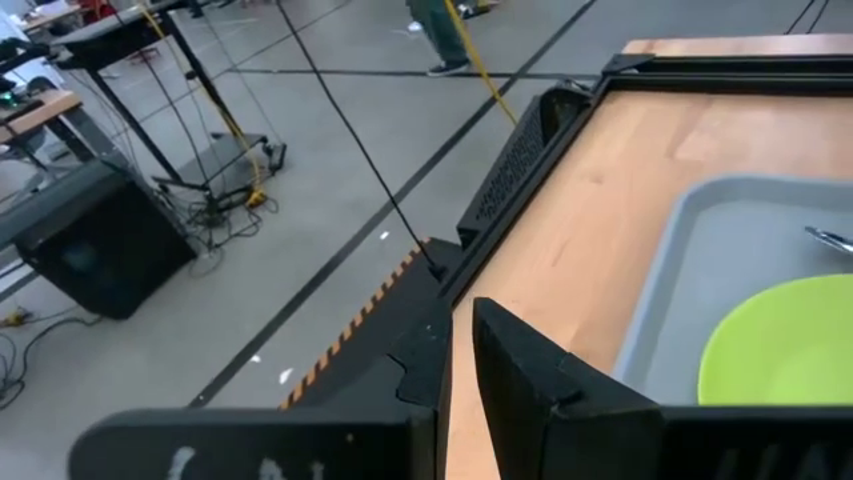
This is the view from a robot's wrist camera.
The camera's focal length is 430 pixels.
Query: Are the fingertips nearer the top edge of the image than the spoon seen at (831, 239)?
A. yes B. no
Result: B
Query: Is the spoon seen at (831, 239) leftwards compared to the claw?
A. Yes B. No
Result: B
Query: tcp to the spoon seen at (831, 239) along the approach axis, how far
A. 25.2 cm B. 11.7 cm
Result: A
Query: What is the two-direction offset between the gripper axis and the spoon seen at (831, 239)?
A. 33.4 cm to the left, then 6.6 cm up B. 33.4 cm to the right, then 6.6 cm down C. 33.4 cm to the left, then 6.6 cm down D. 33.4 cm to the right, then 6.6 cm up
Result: B
